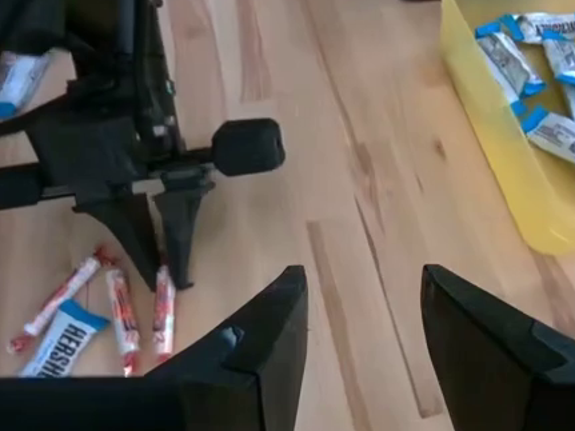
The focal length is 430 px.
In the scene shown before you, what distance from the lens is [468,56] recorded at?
34.3 centimetres

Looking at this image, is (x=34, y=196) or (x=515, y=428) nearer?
(x=515, y=428)

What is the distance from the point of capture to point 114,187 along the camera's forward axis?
0.931 feet

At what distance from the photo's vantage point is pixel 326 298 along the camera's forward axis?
31.4cm

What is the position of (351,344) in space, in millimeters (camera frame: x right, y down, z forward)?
(45, 89, 298)

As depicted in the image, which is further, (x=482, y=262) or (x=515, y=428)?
(x=482, y=262)

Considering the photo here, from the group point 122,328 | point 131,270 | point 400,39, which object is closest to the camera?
point 122,328

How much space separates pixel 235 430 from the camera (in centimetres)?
5.0

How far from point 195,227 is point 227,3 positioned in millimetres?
254

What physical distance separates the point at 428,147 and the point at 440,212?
2.47 inches

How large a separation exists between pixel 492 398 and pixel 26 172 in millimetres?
287

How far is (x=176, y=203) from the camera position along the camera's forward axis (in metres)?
0.292

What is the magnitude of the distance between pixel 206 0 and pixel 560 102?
36.5cm

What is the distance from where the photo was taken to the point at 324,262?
0.326 metres

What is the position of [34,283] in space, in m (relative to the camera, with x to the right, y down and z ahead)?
(-0.182, 0.049, 0.333)

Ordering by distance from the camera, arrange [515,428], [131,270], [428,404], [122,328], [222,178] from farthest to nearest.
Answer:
[222,178] → [131,270] → [122,328] → [428,404] → [515,428]

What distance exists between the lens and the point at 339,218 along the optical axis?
13.40 inches

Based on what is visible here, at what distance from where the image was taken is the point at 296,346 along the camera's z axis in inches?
3.41

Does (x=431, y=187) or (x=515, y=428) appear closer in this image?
(x=515, y=428)

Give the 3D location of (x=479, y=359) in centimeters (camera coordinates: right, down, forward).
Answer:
(3.3, 2.5, 7.2)

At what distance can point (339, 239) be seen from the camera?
332mm

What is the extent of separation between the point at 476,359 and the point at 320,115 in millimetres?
332

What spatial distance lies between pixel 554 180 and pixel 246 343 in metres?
0.360
